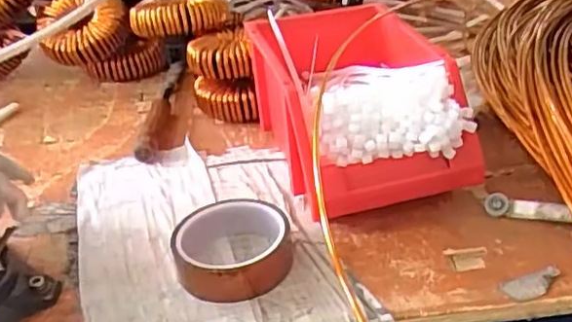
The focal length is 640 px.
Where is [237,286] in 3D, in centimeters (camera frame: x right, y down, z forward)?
(-3.7, 9.7, 49.4)

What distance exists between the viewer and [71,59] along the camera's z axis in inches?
32.51

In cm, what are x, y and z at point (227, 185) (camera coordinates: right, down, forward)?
(-5.5, 2.4, 62.3)

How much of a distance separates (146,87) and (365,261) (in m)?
0.442

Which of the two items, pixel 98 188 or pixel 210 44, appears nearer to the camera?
pixel 98 188

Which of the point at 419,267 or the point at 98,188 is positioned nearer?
the point at 419,267

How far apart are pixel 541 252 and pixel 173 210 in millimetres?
331

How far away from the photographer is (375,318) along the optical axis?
1.482ft

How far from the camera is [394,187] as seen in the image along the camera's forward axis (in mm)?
524

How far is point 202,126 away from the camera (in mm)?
753

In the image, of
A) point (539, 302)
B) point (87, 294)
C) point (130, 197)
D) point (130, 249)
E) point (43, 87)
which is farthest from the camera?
point (43, 87)

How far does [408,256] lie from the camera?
0.504m

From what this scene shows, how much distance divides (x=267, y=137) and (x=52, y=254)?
0.812 ft

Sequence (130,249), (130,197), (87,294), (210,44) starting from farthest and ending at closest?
(210,44) > (130,197) > (130,249) > (87,294)

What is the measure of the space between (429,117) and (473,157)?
0.180 feet

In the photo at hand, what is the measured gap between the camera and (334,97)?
21.24 inches

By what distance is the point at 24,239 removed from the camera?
0.581 m

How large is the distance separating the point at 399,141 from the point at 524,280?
0.484 ft

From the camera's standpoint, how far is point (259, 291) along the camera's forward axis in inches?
19.51

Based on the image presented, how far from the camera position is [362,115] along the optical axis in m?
0.520

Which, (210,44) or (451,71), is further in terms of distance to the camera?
(210,44)

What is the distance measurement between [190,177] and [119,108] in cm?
18.9

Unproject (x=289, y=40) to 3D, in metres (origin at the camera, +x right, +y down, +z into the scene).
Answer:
(0.005, -0.131, 0.710)
